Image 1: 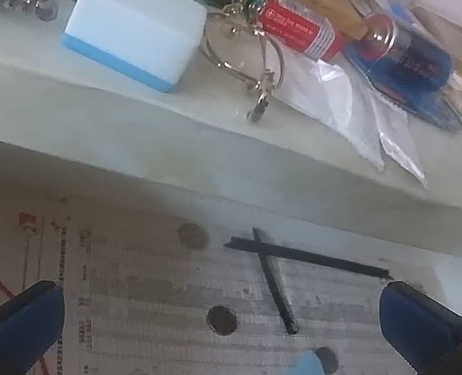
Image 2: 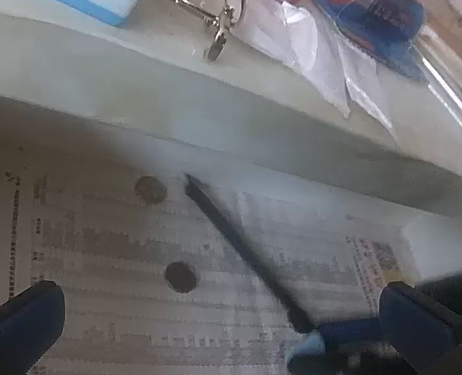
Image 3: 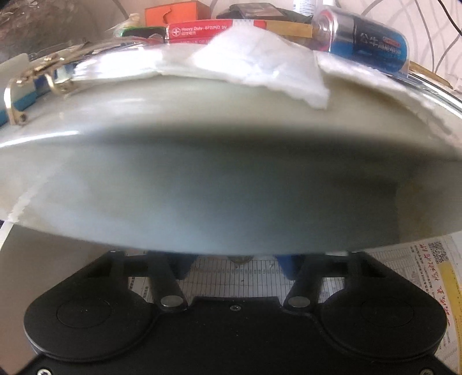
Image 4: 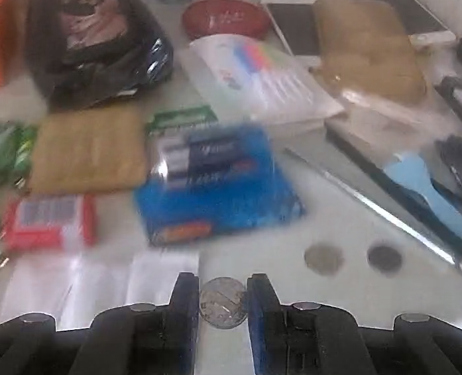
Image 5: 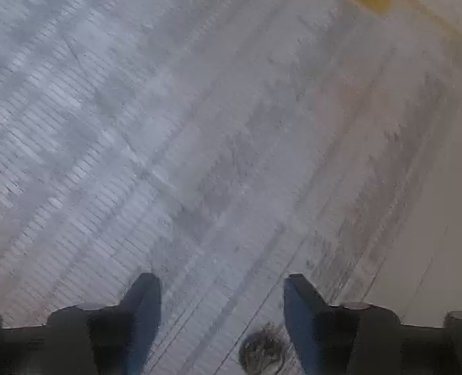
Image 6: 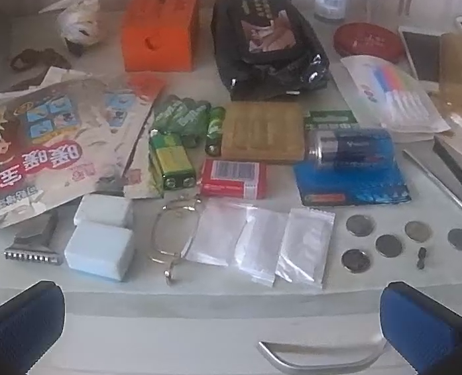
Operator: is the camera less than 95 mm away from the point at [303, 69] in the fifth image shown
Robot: Nope.
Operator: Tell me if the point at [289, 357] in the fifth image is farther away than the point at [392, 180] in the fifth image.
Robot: Nope.
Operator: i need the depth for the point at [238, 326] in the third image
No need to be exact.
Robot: 50 mm.
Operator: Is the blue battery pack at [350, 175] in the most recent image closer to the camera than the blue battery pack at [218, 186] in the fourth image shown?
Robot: Nope.
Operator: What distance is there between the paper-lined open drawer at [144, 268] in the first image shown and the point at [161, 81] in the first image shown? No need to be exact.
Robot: 156 mm.
